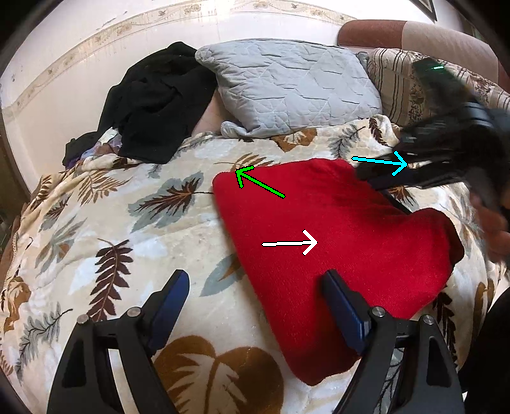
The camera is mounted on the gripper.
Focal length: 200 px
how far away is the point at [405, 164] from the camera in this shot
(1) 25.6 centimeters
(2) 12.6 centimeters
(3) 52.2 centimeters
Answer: 2
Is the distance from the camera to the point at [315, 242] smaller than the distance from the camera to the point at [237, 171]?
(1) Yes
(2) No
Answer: 1
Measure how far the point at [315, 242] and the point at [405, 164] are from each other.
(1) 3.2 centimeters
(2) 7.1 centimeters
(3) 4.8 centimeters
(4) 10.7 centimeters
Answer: 4
